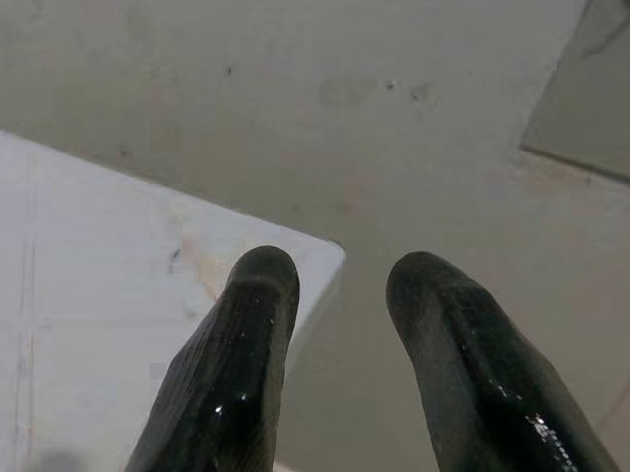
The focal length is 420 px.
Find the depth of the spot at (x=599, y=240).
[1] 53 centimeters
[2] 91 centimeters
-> 1
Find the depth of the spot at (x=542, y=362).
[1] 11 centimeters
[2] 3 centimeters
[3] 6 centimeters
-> 3
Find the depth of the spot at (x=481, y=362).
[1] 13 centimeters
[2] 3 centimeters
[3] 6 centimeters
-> 3
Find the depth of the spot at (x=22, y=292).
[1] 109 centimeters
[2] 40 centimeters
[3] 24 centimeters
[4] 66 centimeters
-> 3
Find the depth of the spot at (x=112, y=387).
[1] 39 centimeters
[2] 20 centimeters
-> 2
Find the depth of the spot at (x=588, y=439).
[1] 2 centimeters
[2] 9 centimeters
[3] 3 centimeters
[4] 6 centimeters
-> 4
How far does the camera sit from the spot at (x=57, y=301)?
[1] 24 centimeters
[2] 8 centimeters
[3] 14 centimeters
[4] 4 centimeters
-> 1
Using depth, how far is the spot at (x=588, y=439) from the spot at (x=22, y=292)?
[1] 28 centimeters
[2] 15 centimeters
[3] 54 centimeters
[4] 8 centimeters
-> 1
